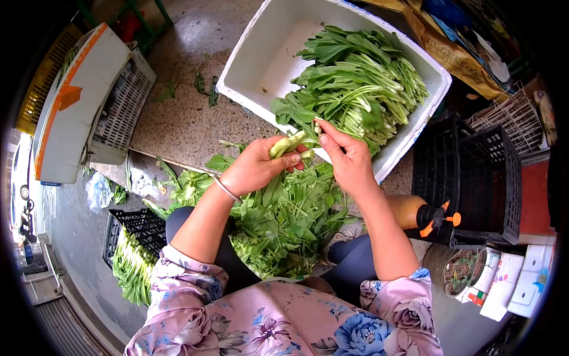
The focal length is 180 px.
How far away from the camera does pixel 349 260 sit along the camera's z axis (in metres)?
0.391

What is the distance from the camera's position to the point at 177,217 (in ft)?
1.044

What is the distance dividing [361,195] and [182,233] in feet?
0.902

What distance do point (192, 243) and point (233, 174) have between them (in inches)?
4.81

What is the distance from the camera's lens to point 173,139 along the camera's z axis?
646 millimetres

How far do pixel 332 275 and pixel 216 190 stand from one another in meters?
0.349

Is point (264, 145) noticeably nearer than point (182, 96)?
Yes

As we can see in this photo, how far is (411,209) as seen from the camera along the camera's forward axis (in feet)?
1.455

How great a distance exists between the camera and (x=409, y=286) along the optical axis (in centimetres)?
21.1

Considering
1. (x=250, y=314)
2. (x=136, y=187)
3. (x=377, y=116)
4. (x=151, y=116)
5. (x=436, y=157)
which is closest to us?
(x=250, y=314)

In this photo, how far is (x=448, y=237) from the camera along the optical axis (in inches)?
15.48

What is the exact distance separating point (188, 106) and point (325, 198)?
0.684m

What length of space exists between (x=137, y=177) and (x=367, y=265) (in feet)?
3.643

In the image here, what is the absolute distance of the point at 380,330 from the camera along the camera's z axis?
6.12 inches

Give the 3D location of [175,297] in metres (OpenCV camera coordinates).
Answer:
(-0.158, 0.159, 0.189)

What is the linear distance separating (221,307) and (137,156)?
39.25 inches

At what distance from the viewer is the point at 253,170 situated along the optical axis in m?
0.243

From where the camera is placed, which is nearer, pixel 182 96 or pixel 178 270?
pixel 178 270

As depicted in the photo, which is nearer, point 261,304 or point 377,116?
point 261,304

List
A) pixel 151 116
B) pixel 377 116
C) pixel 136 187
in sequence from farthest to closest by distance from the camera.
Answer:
1. pixel 136 187
2. pixel 151 116
3. pixel 377 116

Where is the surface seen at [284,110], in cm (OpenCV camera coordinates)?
(-0.3, -19.5, 44.4)

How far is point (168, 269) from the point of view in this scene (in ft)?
0.727

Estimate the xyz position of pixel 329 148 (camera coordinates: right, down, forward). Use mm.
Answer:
(64, -55, 255)
